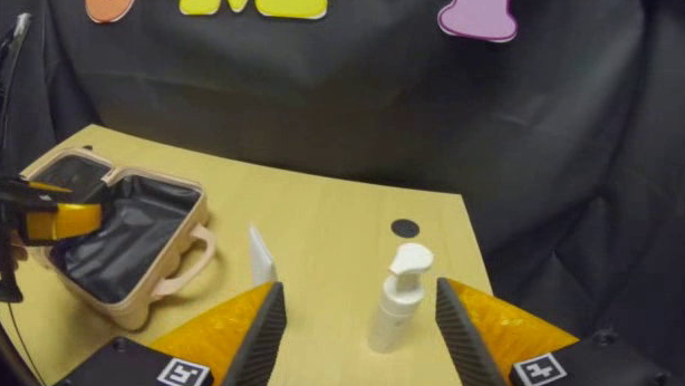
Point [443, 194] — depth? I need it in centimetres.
approx. 76.6 cm
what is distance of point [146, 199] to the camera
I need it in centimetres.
approx. 60.4 cm
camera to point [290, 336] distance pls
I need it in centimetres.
approx. 44.1 cm
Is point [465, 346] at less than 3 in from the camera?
no
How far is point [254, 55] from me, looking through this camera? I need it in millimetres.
approx. 633 mm
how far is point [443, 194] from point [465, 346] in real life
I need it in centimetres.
approx. 68.5 cm
